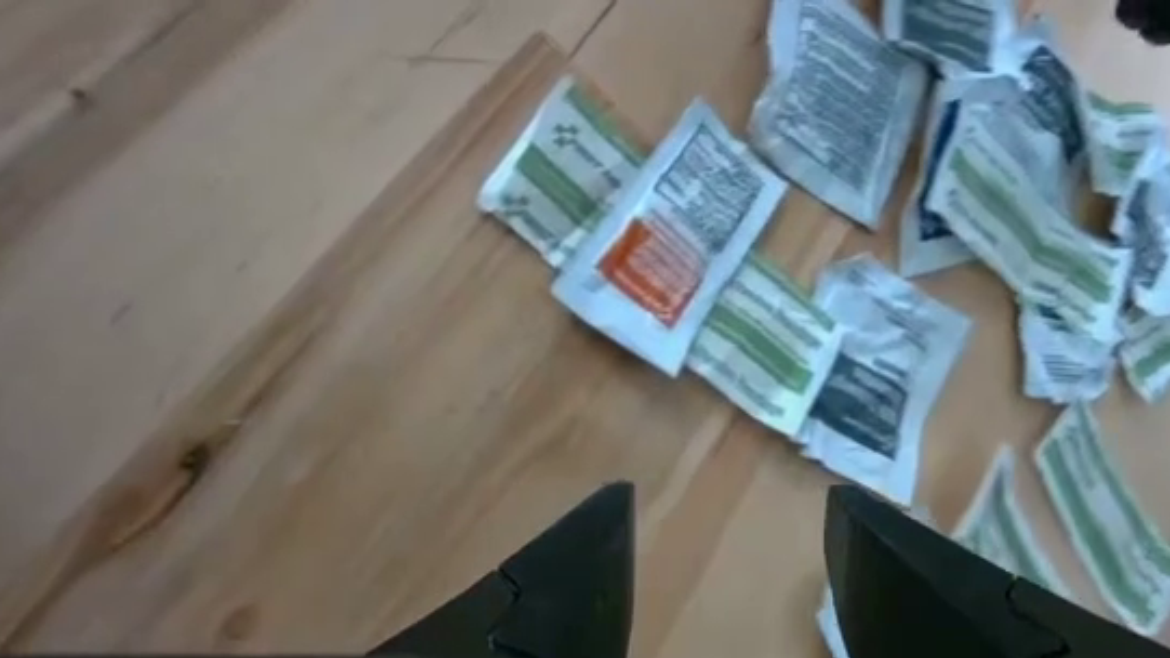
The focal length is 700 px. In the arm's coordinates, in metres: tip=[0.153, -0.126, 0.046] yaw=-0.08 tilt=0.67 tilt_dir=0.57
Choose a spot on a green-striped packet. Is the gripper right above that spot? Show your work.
Green-striped packet: pixel (1142, 572)
Going straight down, the gripper lands at: (597, 492)
Gap right in the picture ≈ 0.199 m
Gap up in the picture ≈ -0.037 m
Picture right, in the arm's axes = (cos(yaw), sin(yaw)) = (cos(-0.08), sin(-0.08)) = (0.997, -0.080)
Picture up, in the arm's axes = (-sin(yaw), cos(yaw)) = (0.080, 0.997)
Move = gap right × picture right + gap up × picture up = 0.199 × (0.997, -0.080) + (-0.037) × (0.080, 0.997) = (0.195, -0.053) m
Target = tip + move = (0.153, -0.126) + (0.195, -0.053) = (0.348, -0.179) m
Distance to move = √(0.195² + (-0.053)²) = 0.202 m
Lined up (within 0.02 m)? 0.202 ≥ 0.02, so no
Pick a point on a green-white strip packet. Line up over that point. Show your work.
Green-white strip packet: pixel (762, 353)
Going straight down, the gripper lands at: (597, 492)
Gap right in the picture ≈ 0.041 m
Gap up in the picture ≈ 0.030 m
Picture right, in the arm's axes = (cos(yaw), sin(yaw)) = (cos(-0.08), sin(-0.08)) = (0.997, -0.080)
Picture up, in the arm's axes = (-sin(yaw), cos(yaw)) = (0.080, 0.997)
Move = gap right × picture right + gap up × picture up = 0.041 × (0.997, -0.080) + 0.030 × (0.080, 0.997) = (0.043, 0.027) m
Target = tip + move = (0.153, -0.126) + (0.043, 0.027) = (0.196, -0.099) m
Distance to move = √(0.043² + 0.027²) = 0.051 m
Lined up to begin with (within 0.02 m)? 0.051 ≥ 0.02, so no
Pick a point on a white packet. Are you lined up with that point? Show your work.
White packet: pixel (835, 115)
Going straight down, the gripper lands at: (597, 492)
Gap right in the picture ≈ 0.066 m
Gap up in the picture ≈ 0.094 m
Picture right, in the arm's axes = (cos(yaw), sin(yaw)) = (cos(-0.08), sin(-0.08)) = (0.997, -0.080)
Picture up, in the arm's axes = (-sin(yaw), cos(yaw)) = (0.080, 0.997)
Move = gap right × picture right + gap up × picture up = 0.066 × (0.997, -0.080) + 0.094 × (0.080, 0.997) = (0.073, 0.088) m
Target = tip + move = (0.153, -0.126) + (0.073, 0.088) = (0.226, -0.038) m
Distance to move = √(0.073² + 0.088²) = 0.114 m
Lined up (within 0.02 m)? 0.114 ≥ 0.02, so no
